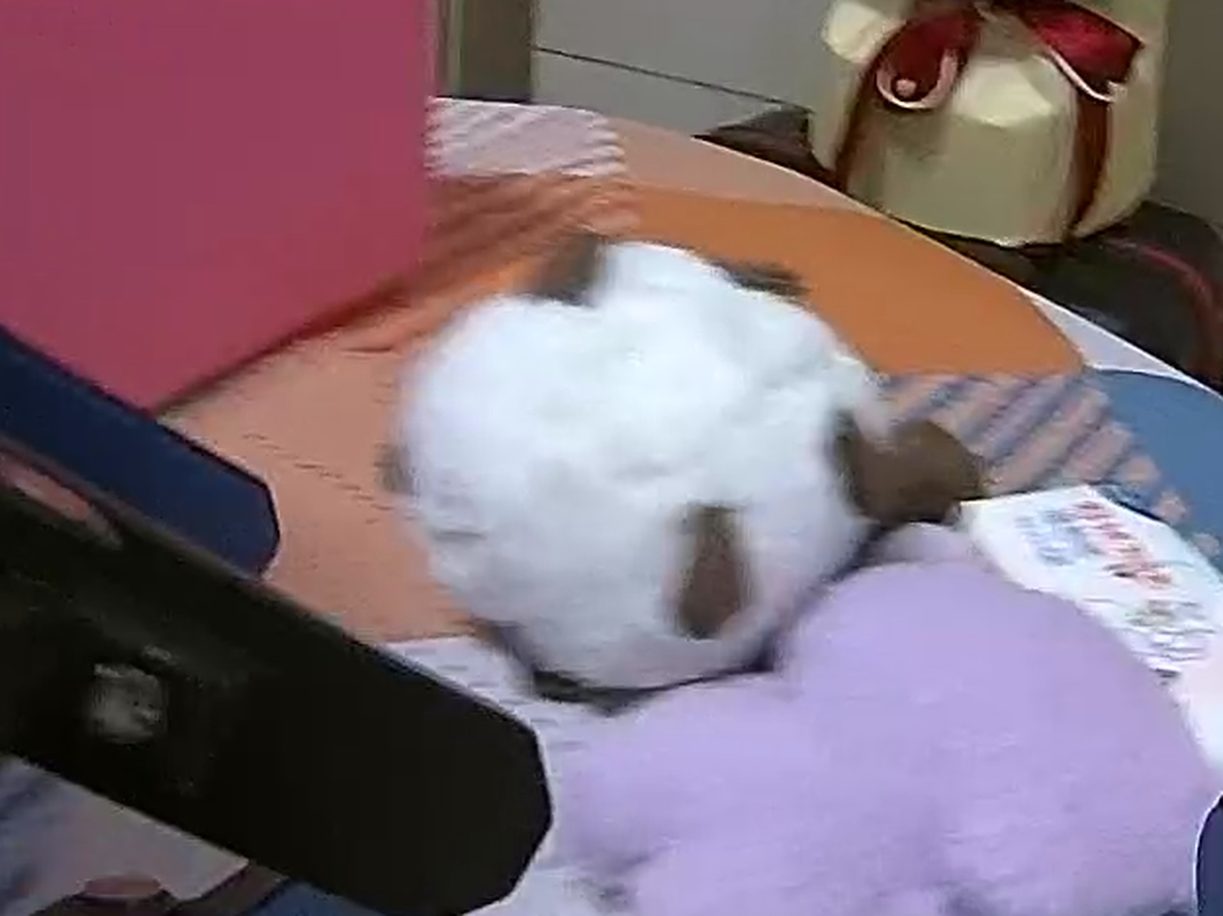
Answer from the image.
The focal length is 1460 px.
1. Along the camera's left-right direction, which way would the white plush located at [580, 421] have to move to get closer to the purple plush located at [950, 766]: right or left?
right
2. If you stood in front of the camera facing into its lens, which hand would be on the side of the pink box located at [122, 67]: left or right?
right
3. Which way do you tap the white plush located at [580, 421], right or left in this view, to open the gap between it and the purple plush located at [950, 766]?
left
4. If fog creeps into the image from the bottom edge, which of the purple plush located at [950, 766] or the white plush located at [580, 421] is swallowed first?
the purple plush
